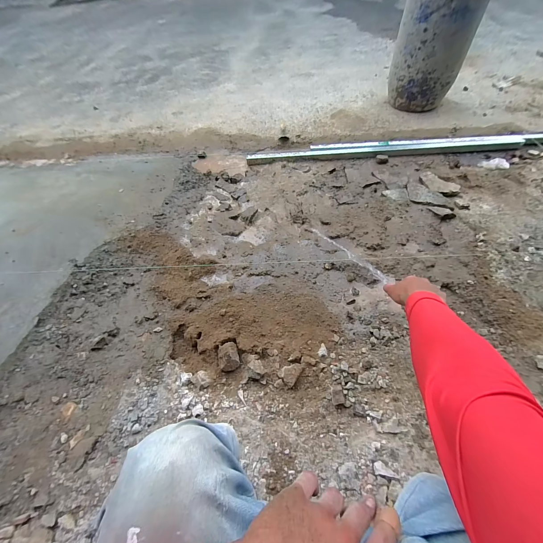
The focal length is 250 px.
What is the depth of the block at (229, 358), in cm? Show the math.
Edges: (229, 341), (229, 372)
Physical size ≈ 9.4 cm
Apparent size = 372 − 341 = 31 px
Distance from the camera = focal length × physical size / apparent size = 250 × 9.4 / 31 = 75.8 cm
